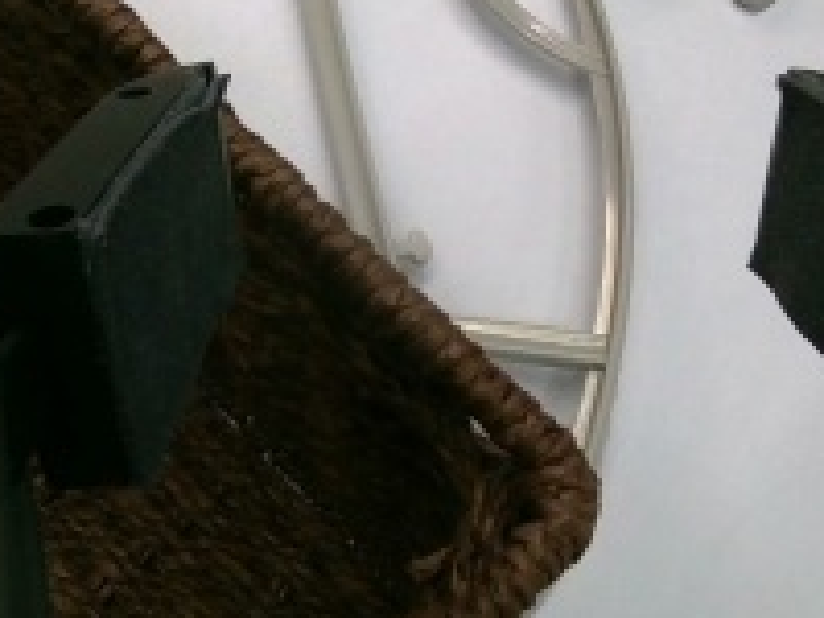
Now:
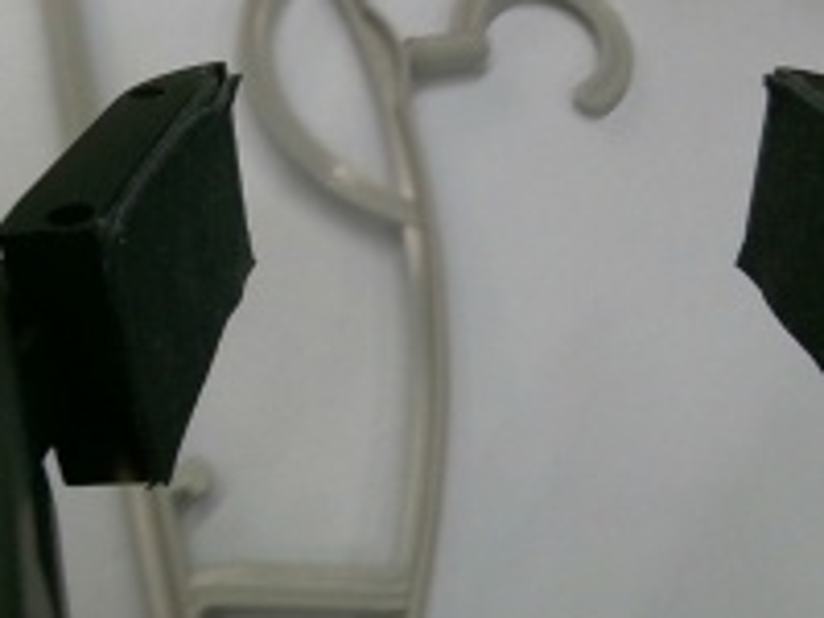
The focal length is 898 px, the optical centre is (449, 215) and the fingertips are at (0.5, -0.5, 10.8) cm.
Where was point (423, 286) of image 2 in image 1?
[609, 126]
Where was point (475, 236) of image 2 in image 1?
[652, 93]
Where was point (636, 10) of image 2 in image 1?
out of view
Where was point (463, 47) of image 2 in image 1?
out of view
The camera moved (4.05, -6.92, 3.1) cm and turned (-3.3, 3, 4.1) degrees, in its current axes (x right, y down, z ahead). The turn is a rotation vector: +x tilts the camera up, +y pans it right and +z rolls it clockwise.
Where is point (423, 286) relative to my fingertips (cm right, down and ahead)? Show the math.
Match in image 1: (609, 126)
Lens distortion: small
Without the rotation = (609, 126) rotated by (3.3, -3, -4.1) degrees = (553, 65)
Shift in y = 65 - 286 = -221 px
Pixels from centre = 65 - 215 = -150 px
Depth = (focal length * move down - pixels from centre * move ahead) / shift = (898 * (-6.92) - (-150) * 3.1) / (-221) = (-6214.16 - (-465)) / (-221) = -5749.16 / (-221) = 26.0 cm
Right of the camera = (x - centre x) * depth / focal length = (423 - 449) * 26.0 / 898 = -0.8 cm
Down from the camera = (y - centre y) * depth / focal length = (286 - 215) * 26.0 / 898 = 2.1 cm
Offset = (right, down, depth) - fingertips = (-0.8, 2.1, 26.0) - (0.5, -0.5, 10.8) = (-1.3, 2.6, 15.2) cm
Between the fingers? no
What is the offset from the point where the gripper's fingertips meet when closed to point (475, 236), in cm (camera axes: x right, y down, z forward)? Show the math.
Match in image 1: (652, 93)
Lens distortion: small
Without the rotation = (652, 93) rotated by (3.3, -3, -4.1) degrees = (594, 29)
Shift in y = 29 - 236 = -207 px
Pixels from centre = 29 - 215 = -186 px
Depth = (focal length * move down - pixels from centre * move ahead) / shift = (898 * (-6.92) - (-186) * 3.1) / (-207) = (-6214.16 - (-576.6)) / (-207) = -5637.56 / (-207) = 27.2 cm
Right of the camera = (x - centre x) * depth / focal length = (475 - 449) * 27.2 / 898 = 0.8 cm
Down from the camera = (y - centre y) * depth / focal length = (236 - 215) * 27.2 / 898 = 0.6 cm
Offset = (right, down, depth) - fingertips = (0.8, 0.6, 27.2) - (0.5, -0.5, 10.8) = (0.3, 1.1, 16.4) cm
Between the fingers? no
